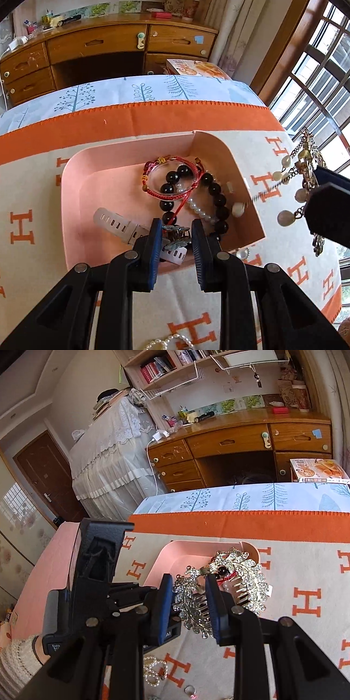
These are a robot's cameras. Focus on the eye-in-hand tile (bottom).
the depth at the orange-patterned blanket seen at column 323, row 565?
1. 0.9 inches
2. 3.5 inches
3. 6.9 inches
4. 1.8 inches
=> 3
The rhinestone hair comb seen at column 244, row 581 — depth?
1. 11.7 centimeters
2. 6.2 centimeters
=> 1
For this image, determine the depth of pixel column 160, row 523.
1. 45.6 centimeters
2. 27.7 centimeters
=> 1
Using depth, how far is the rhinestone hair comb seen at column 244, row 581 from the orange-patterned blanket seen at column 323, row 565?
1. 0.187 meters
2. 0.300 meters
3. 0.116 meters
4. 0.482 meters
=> 1
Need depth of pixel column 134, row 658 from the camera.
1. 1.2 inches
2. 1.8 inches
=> 2
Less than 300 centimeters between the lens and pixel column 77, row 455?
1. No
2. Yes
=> 2
